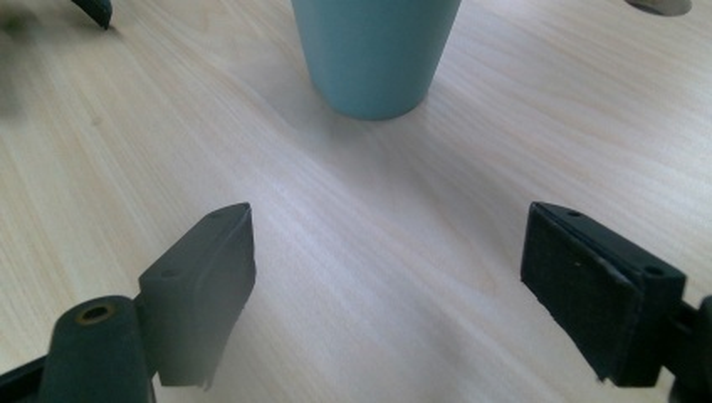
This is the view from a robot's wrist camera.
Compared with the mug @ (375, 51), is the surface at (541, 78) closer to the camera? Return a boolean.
False

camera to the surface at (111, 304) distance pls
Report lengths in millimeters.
62 mm from the camera.

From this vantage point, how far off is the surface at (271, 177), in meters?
Depth: 0.182 m.

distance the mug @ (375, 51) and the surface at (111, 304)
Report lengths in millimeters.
Just about 139 mm.

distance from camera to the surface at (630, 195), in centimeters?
17.9 cm.

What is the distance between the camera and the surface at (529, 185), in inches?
The surface at (529, 185) sits about 7.1 in away.

